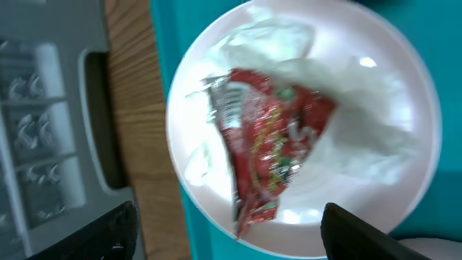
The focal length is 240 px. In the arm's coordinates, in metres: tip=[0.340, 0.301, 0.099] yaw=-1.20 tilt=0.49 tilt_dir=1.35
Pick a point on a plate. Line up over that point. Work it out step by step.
Plate: pixel (411, 86)
Going straight down, the gripper lands at: (259, 179)
Gap right in the image ≈ 0.077 m
Gap up in the image ≈ 0.054 m
Image right, in the arm's axes = (cos(yaw), sin(yaw)) = (cos(-1.20), sin(-1.20)) = (0.362, -0.932)
Image up, in the arm's axes = (-sin(yaw), cos(yaw)) = (0.932, 0.362)
Move = gap right · image right + gap up · image up = 0.077 · (0.362, -0.932) + 0.054 · (0.932, 0.362) = (0.078, -0.052) m
New position = tip + move = (0.340, 0.301) + (0.078, -0.052) = (0.418, 0.249) m
Distance to move = √(0.078² + (-0.052)²) = 0.094 m
Lined up to begin with (within 0.02 m)? 0.094 ≥ 0.02, so no
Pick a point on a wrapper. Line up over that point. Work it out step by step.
Wrapper: pixel (267, 144)
Going straight down, the gripper lands at: (259, 179)
Gap right in the image ≈ 0.004 m
Gap up in the image ≈ 0.022 m
Image right, in the arm's axes = (cos(yaw), sin(yaw)) = (cos(-1.20), sin(-1.20)) = (0.362, -0.932)
Image up, in the arm's axes = (-sin(yaw), cos(yaw)) = (0.932, 0.362)
Move = gap right · image right + gap up · image up = 0.004 · (0.362, -0.932) + 0.022 · (0.932, 0.362) = (0.022, 0.004) m
New position = tip + move = (0.340, 0.301) + (0.022, 0.004) = (0.362, 0.305) m
Distance to move = √(0.022² + 0.004²) = 0.022 m
Lined up to begin with (within 0.02 m)? 0.022 ≥ 0.02, so no
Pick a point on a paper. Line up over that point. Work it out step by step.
Paper: pixel (354, 123)
Going straight down, the gripper lands at: (259, 179)
Gap right in the image ≈ 0.049 m
Gap up in the image ≈ 0.028 m
Image right, in the arm's axes = (cos(yaw), sin(yaw)) = (cos(-1.20), sin(-1.20)) = (0.362, -0.932)
Image up, in the arm's axes = (-sin(yaw), cos(yaw)) = (0.932, 0.362)
Move = gap right · image right + gap up · image up = 0.049 · (0.362, -0.932) + 0.028 · (0.932, 0.362) = (0.044, -0.036) m
New position = tip + move = (0.340, 0.301) + (0.044, -0.036) = (0.384, 0.265) m
Distance to move = √(0.044² + (-0.036)²) = 0.057 m
Lined up to begin with (within 0.02 m)? 0.057 ≥ 0.02, so no
